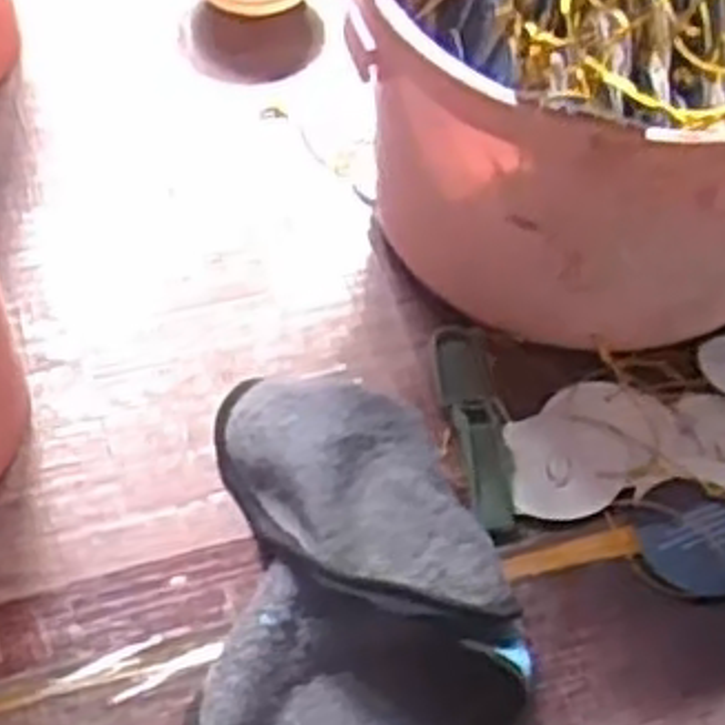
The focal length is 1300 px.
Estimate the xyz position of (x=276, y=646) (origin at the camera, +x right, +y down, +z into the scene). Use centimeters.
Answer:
(-3.1, 10.2, 45.8)

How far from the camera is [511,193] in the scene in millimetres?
509

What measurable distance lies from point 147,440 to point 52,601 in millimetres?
84

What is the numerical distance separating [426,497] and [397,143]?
15.8 centimetres

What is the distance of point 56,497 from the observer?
0.510m

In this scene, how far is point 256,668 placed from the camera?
1.475ft

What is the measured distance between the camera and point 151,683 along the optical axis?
463 mm

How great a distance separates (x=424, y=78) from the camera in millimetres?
501

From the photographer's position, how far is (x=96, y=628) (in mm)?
476

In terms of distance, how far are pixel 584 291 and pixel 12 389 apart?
234 millimetres

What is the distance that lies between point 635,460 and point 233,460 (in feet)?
0.538

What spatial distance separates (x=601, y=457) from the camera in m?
0.535

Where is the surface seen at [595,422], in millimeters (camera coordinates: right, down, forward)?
(97, 26, 549)

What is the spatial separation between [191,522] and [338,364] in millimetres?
101

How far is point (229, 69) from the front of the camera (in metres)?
0.719

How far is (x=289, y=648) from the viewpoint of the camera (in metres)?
0.460

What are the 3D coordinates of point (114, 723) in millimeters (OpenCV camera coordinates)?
(-88, 128, 450)
